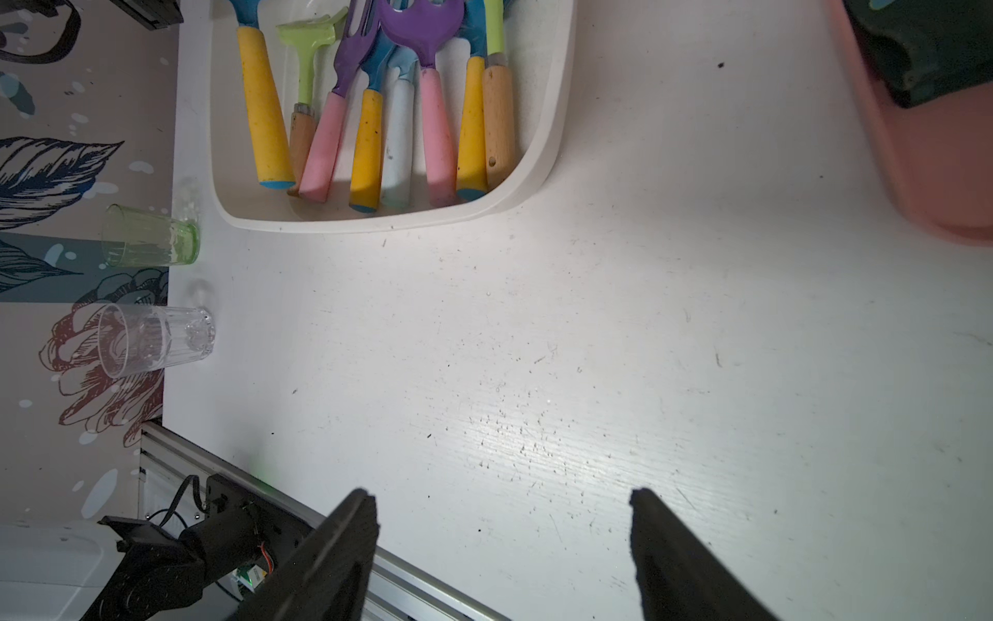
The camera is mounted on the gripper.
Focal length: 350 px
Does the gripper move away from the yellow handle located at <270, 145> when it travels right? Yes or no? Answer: yes
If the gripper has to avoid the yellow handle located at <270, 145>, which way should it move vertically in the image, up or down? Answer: down
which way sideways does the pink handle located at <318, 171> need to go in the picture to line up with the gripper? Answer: right
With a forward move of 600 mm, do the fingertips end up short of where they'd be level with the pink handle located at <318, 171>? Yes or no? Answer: no
